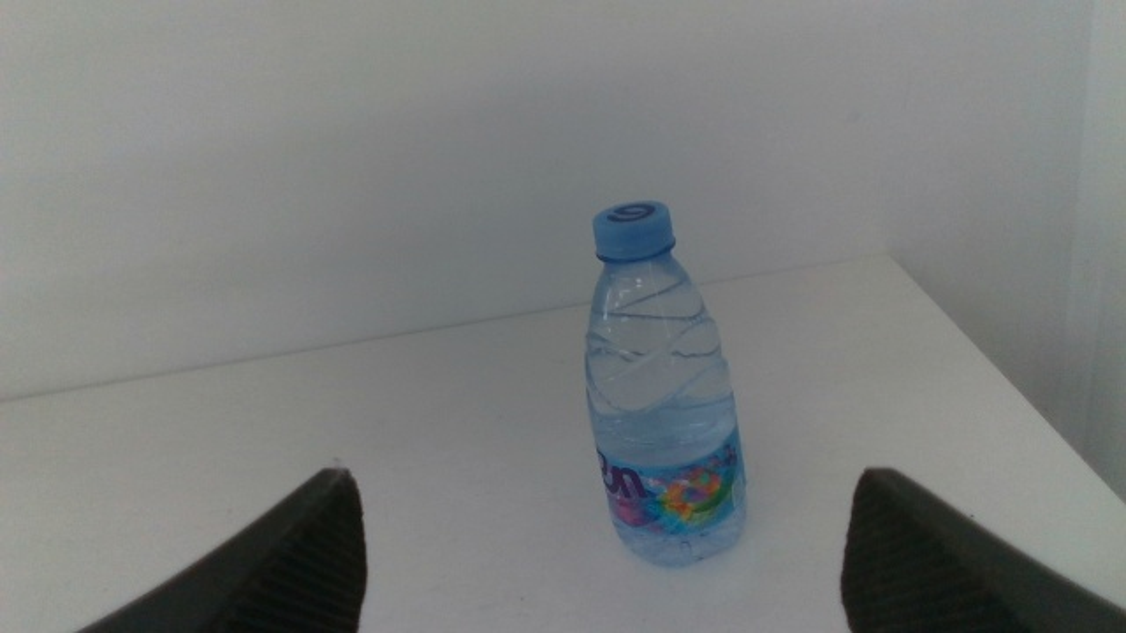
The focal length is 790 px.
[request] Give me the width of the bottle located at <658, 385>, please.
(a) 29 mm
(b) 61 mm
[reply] (b) 61 mm
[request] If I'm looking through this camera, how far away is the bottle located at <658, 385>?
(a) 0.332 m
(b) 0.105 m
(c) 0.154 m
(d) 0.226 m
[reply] (a) 0.332 m
